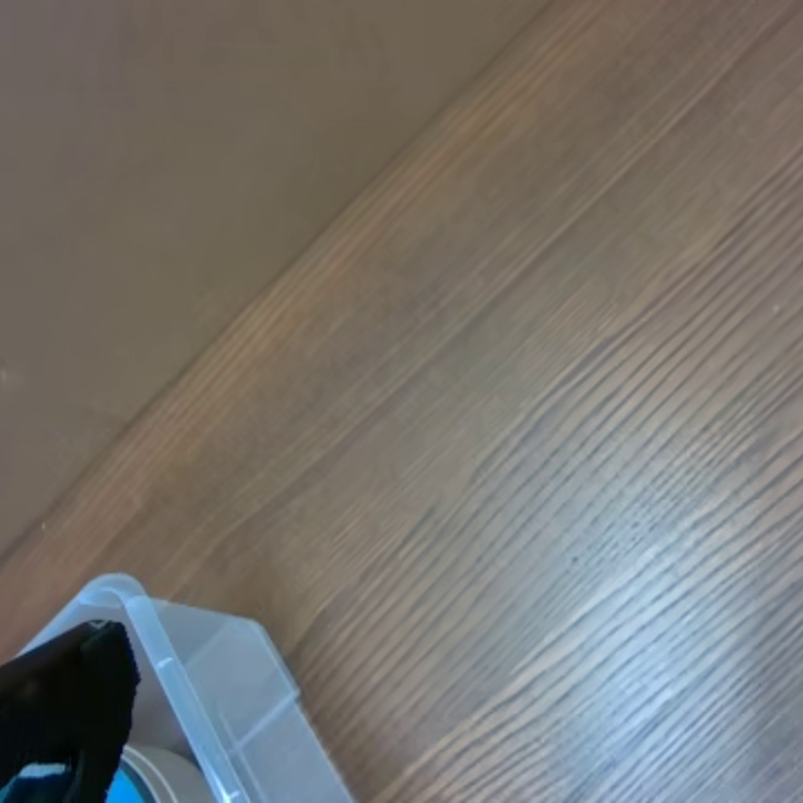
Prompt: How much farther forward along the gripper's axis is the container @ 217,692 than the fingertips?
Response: 227 millimeters.

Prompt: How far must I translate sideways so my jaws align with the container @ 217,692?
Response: 142 millimeters to the left.

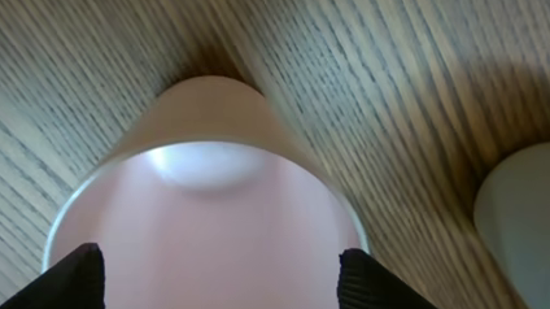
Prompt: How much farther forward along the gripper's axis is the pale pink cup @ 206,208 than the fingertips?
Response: 68 millimeters.

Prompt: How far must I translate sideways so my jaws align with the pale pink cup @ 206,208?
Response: 7 millimeters to the left.

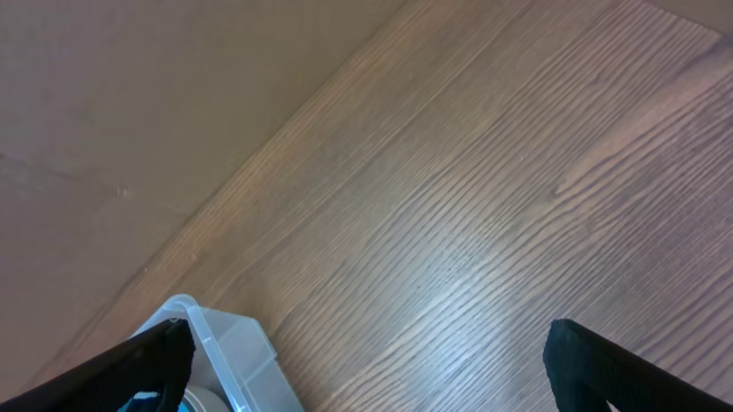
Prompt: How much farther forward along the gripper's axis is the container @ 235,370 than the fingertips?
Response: 205 millimeters.

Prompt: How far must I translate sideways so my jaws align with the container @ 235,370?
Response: 134 millimeters to the left.

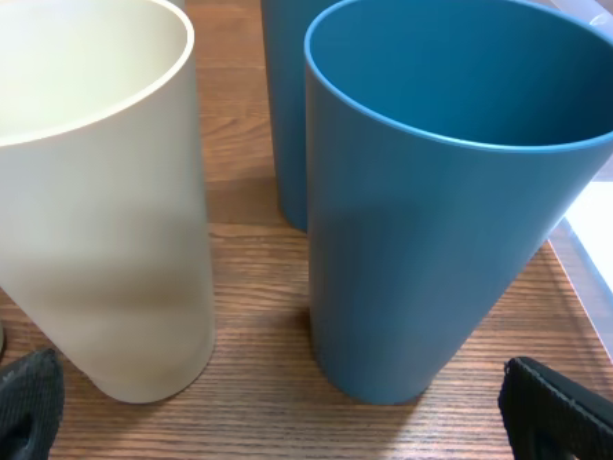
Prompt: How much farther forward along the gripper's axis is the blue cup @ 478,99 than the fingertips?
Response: 99 millimeters.

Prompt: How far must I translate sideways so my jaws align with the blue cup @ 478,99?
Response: 73 millimeters to the right.

